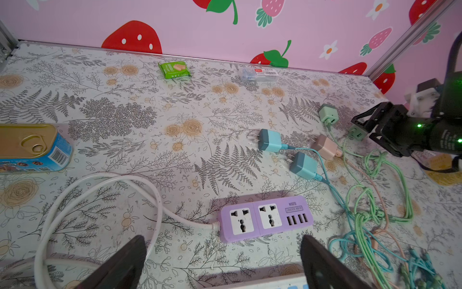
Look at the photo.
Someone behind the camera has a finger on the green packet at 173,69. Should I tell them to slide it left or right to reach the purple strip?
right
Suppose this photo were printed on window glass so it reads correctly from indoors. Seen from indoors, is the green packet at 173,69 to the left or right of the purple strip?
left
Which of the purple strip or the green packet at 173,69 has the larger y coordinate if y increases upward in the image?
the green packet
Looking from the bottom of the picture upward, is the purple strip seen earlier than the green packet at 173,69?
yes
